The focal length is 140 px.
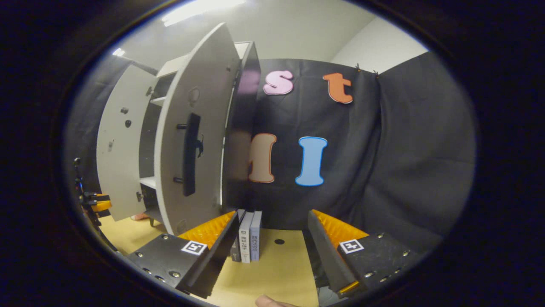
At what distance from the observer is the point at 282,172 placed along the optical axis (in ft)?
2.528

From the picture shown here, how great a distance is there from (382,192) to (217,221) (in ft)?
2.842

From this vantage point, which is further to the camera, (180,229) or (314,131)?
(314,131)

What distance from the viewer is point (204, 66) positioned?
0.640 ft

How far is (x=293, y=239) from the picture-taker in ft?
2.181

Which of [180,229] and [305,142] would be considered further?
[305,142]

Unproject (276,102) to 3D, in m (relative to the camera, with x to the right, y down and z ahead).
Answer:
(0.020, -0.356, 0.738)

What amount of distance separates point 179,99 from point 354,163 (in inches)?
33.30

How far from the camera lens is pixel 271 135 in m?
0.750

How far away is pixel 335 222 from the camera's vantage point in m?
0.107

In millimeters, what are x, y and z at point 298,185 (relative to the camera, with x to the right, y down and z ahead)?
(148, 188, 772)

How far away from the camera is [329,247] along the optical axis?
7.0cm

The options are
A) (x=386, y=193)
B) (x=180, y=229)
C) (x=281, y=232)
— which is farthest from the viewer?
(x=281, y=232)

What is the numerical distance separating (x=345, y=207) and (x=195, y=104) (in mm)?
981

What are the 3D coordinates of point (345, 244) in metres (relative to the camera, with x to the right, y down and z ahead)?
(0.048, 0.066, 0.063)

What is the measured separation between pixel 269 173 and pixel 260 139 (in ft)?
0.739

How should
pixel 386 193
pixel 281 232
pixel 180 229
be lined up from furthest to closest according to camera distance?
pixel 281 232 > pixel 386 193 > pixel 180 229

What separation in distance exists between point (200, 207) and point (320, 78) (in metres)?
0.955

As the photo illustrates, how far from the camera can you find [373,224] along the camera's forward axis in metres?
0.578

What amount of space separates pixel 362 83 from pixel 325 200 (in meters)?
0.923

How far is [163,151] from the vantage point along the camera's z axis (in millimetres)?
157

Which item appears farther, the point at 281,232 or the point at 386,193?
the point at 281,232

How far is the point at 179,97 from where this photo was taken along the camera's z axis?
0.541ft
